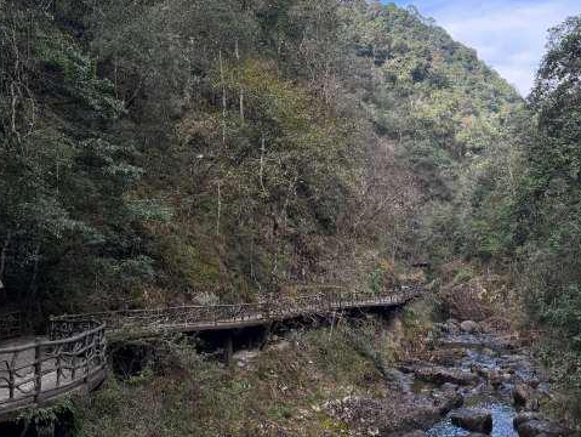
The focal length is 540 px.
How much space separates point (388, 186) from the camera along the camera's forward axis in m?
41.2

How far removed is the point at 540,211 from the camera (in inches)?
1105

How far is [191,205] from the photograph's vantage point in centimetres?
2408

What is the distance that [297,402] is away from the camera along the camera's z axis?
63.1 feet

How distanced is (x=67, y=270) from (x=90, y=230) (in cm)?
215

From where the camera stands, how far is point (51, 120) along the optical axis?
1716 centimetres

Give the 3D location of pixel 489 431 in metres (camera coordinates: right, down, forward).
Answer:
(7.20, 7.71, 19.80)

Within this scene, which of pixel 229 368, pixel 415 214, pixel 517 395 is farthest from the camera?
pixel 415 214

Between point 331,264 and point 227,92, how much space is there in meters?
11.5

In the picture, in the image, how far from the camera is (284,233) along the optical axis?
2921 cm

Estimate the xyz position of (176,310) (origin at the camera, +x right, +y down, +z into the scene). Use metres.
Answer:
(-3.75, 3.01, 17.86)

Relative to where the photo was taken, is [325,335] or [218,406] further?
[325,335]

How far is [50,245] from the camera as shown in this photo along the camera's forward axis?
1463 cm

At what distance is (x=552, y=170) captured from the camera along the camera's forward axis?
23.8 m

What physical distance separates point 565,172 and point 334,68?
68.0 ft

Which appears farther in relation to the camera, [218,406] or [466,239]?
[466,239]

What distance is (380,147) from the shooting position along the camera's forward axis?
49135 millimetres

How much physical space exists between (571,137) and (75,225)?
62.7 feet

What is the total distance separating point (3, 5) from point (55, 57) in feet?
6.63

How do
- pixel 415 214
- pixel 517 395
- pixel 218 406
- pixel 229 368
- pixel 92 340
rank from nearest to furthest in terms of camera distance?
pixel 92 340
pixel 218 406
pixel 229 368
pixel 517 395
pixel 415 214

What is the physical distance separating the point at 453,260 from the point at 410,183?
31.7ft

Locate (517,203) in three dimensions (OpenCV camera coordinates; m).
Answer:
(13.88, -0.93, 33.32)

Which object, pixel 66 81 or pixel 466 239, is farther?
pixel 466 239
